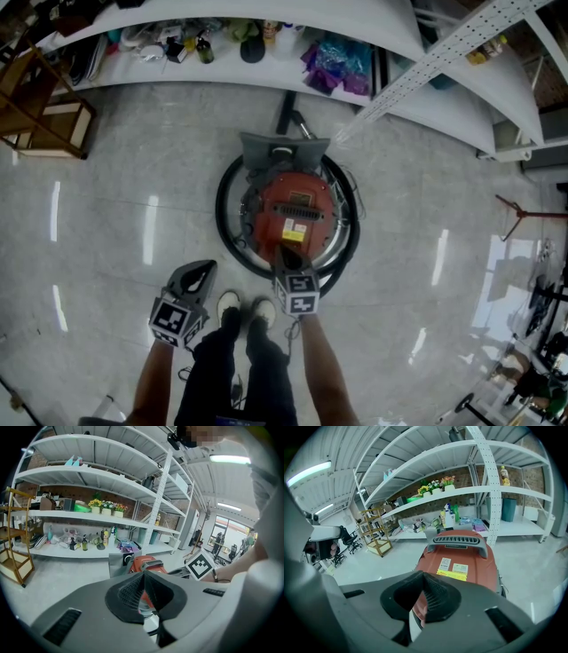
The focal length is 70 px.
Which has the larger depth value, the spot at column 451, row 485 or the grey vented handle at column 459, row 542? the spot at column 451, row 485
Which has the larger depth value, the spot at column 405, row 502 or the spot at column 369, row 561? the spot at column 369, row 561
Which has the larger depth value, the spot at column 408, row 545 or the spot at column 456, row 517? the spot at column 408, row 545
